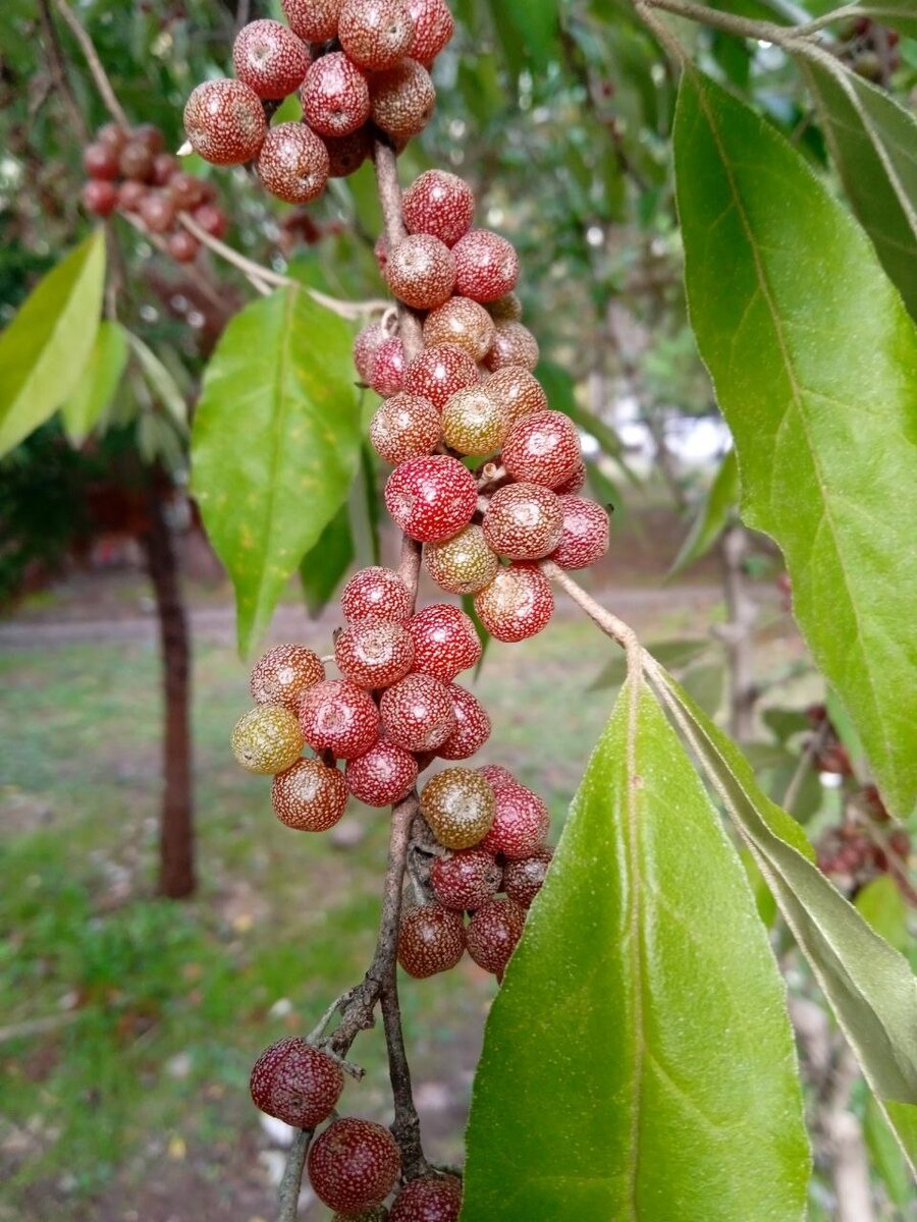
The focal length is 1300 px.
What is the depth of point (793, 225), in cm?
12.4
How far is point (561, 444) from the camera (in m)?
0.111
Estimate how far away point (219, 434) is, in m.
0.150
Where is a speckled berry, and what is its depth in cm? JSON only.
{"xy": [354, 1165], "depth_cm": 10.0}
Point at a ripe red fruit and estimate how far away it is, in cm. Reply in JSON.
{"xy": [295, 1082], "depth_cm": 9.9}
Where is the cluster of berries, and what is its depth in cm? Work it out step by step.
Location: (149, 187)
Edge pixels: (92, 143), (222, 236)
Size in pixels = sqrt((222 - 92)**2 + (236 - 143)**2) = 160 px
Real size ~ 2.7 cm
Distance from the camera = focal length * real size / size in pixels = 1300 * 2.7 / 160 = 21.9 cm
